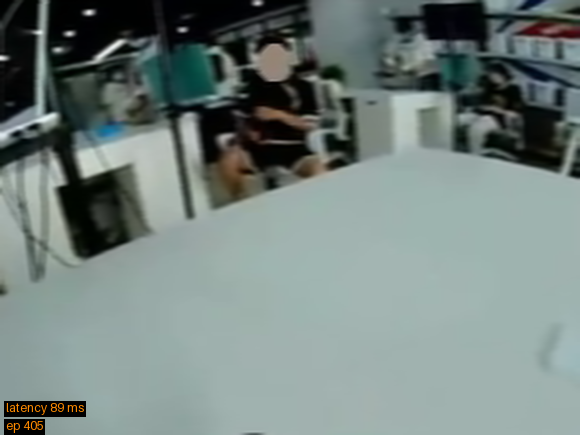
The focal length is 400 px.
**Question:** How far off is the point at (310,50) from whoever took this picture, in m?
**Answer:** 5.34 m

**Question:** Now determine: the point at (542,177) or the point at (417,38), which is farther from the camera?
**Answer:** the point at (417,38)

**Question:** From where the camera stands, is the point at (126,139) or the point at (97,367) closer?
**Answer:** the point at (97,367)

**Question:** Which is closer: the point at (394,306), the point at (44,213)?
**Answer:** the point at (394,306)

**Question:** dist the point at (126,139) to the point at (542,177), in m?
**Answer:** 1.72 m

